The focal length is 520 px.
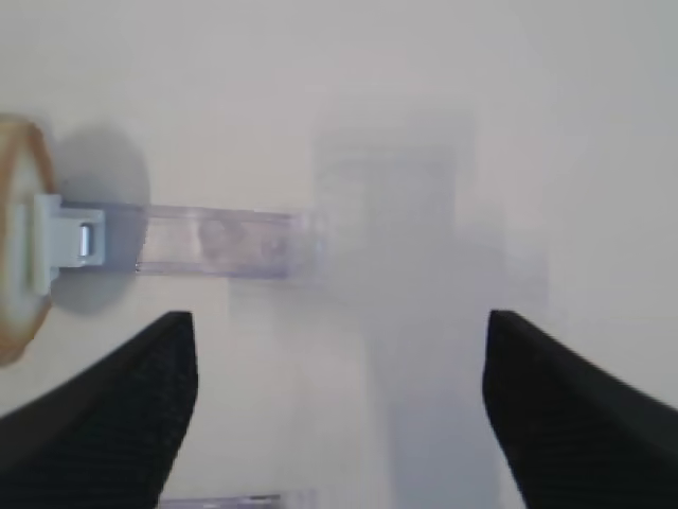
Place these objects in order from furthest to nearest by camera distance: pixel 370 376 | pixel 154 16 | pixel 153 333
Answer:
pixel 370 376, pixel 154 16, pixel 153 333

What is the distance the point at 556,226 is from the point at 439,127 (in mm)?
86

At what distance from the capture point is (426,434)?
28.2 centimetres

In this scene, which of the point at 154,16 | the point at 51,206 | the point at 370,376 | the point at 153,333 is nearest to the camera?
the point at 153,333

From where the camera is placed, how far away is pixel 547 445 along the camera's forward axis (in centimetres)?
9.1

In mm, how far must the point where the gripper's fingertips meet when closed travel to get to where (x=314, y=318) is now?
147

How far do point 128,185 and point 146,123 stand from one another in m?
0.031

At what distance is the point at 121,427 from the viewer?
8.5 cm

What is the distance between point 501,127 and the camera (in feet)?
0.911

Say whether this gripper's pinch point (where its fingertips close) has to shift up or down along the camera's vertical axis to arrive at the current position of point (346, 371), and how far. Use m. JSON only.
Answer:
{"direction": "down", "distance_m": 0.045}

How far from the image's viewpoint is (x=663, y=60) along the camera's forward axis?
11.43 inches

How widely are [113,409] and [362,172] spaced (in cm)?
20.1

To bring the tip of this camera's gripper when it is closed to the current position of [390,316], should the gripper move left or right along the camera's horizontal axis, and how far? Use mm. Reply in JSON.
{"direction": "right", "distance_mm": 26}

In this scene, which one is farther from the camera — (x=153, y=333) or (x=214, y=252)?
(x=214, y=252)

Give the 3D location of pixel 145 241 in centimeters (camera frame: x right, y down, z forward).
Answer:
(-9.5, 0.1, 25.3)

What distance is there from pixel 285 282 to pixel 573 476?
0.195 metres

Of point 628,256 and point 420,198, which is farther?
point 628,256

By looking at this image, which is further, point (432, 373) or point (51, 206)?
point (432, 373)

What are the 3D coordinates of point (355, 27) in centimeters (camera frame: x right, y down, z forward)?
(0.7, -10.7, 26.3)

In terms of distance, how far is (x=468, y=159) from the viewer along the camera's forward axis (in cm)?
27.6

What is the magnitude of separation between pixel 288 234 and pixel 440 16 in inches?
5.40

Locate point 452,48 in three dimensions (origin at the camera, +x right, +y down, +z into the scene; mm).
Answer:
(58, -99, 271)

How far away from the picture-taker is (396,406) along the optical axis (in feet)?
0.913

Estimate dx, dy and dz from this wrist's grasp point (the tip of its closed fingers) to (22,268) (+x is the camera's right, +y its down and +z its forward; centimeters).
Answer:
(-11.8, -1.4, 7.1)

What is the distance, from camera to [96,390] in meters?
0.083

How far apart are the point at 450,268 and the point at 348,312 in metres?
0.060

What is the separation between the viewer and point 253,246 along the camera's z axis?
26.1 centimetres
